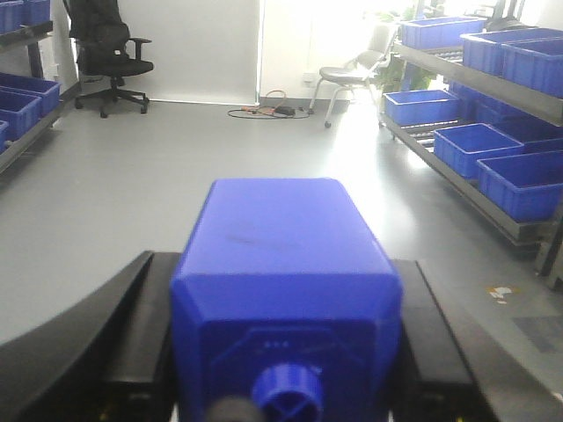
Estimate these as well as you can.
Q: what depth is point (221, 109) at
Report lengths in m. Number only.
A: 3.80
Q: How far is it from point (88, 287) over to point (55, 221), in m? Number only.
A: 0.55
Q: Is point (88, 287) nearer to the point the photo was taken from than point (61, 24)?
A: Yes
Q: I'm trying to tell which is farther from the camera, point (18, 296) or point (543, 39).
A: point (543, 39)
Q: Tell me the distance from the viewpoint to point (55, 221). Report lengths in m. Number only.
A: 2.02
